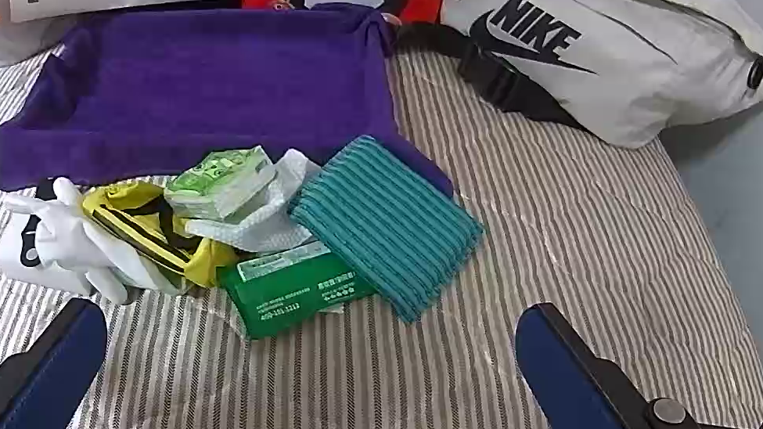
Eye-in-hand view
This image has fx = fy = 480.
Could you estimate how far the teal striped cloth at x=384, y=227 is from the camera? 32.2 cm
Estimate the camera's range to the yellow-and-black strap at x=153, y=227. 31.3 cm
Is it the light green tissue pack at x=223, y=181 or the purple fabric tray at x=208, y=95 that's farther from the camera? The purple fabric tray
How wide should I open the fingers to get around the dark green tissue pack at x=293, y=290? 4.9 cm
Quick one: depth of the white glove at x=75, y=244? 27.6 cm
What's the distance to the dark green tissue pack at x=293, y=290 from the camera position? 30.8 cm
